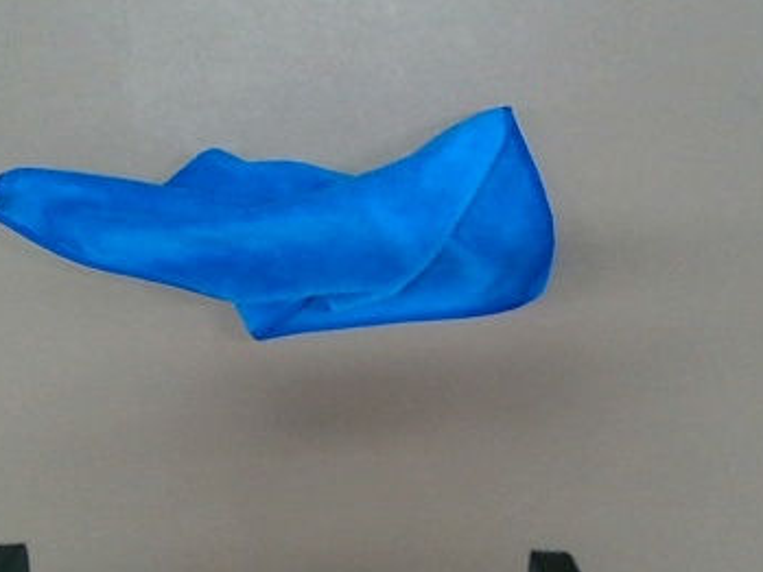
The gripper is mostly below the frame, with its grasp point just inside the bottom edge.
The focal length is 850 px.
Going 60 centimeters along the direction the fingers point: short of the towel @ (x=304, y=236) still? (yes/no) No.
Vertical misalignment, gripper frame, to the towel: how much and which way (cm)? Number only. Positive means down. -3.6
